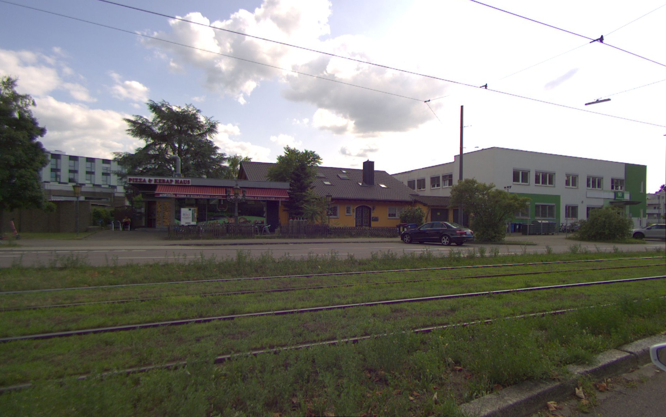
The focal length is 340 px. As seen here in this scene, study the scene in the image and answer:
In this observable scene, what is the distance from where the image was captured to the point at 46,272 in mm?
7550

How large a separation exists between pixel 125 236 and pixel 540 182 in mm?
43287

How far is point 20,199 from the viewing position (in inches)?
884

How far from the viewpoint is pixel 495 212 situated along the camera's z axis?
24961 mm

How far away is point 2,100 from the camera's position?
2209 centimetres

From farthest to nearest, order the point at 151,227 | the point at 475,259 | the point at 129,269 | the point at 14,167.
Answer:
the point at 151,227 → the point at 14,167 → the point at 475,259 → the point at 129,269

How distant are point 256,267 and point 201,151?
4478 centimetres

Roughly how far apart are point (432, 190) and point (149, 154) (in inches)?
1607

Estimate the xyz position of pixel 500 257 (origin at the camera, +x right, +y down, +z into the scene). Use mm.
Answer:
(5869, 1594, 12136)

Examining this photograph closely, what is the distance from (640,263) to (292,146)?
2410 cm

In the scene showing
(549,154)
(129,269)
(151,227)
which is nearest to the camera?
(129,269)

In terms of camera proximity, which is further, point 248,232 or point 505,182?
point 505,182

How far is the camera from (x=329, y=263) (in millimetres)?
9715

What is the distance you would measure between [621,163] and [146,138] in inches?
2719

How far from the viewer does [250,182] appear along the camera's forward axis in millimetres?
27117

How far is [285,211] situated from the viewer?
32380mm

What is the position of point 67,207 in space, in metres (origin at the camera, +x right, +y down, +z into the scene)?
(-19.89, -0.26, 25.29)

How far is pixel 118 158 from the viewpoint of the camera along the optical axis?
50049 millimetres

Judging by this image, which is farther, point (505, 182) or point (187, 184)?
point (505, 182)

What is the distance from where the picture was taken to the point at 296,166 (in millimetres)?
28601

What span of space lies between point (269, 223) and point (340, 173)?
1369 cm

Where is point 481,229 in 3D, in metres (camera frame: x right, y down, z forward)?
(10.97, 1.32, 25.63)
